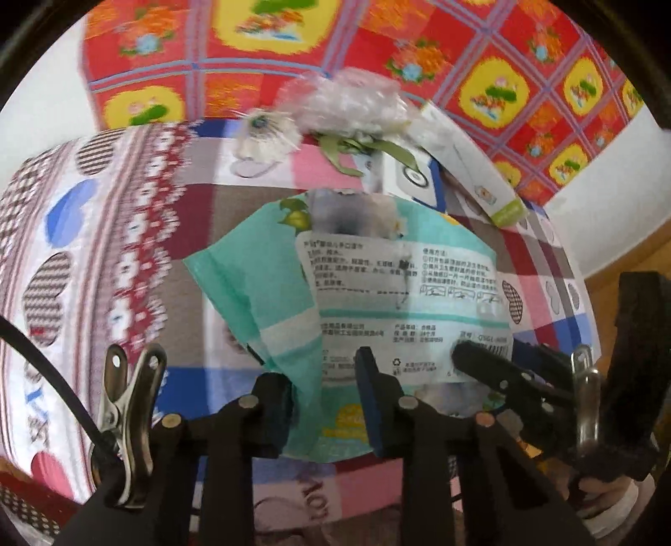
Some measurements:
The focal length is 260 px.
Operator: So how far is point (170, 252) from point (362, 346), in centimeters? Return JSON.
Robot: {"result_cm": 15.4}
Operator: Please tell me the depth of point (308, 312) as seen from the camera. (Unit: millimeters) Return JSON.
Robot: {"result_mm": 107}
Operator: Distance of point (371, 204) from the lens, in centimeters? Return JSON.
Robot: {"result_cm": 11.8}
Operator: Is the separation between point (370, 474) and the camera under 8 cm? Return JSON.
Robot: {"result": false}
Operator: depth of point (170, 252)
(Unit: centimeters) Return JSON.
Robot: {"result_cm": 16.9}
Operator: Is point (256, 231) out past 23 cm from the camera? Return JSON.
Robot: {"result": false}
